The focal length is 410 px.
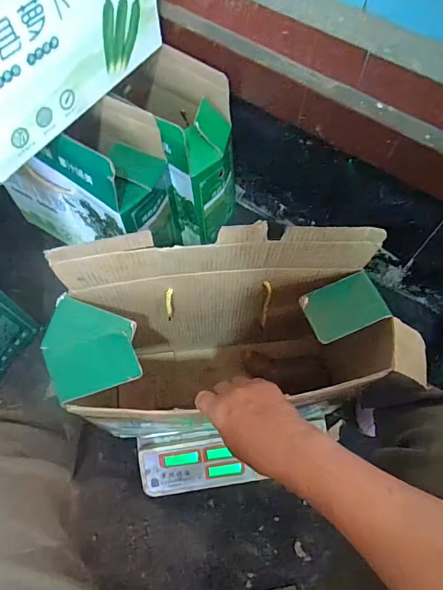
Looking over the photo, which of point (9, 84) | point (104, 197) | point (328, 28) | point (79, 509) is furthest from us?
point (79, 509)

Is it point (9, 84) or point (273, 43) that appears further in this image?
point (273, 43)

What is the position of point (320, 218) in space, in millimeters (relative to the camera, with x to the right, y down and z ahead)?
(198, -154, 828)

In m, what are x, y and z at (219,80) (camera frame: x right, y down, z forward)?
(-0.002, -0.331, 0.640)

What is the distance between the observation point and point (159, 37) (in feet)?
2.087

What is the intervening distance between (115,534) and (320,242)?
0.589 m

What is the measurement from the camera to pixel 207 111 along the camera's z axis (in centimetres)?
65.8

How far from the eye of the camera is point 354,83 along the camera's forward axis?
1.823 ft

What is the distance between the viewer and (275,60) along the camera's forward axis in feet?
1.933

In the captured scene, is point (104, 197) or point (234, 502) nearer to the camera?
point (104, 197)

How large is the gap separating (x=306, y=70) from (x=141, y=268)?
0.369 meters

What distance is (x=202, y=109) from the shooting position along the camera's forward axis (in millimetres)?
656

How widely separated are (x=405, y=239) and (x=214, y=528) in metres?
0.603

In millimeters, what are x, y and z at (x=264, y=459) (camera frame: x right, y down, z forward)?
(37, 142, 352)

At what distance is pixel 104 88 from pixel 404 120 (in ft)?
1.373

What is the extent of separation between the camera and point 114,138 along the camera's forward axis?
0.683 m

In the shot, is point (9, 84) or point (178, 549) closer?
point (9, 84)

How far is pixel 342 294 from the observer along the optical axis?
1.697ft

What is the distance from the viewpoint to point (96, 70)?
0.572m

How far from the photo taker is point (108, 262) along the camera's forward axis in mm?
435

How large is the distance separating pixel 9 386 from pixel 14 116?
1.657ft

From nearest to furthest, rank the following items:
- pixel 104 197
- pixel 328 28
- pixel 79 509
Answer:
1. pixel 328 28
2. pixel 104 197
3. pixel 79 509

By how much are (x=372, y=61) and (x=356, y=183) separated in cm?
20.4
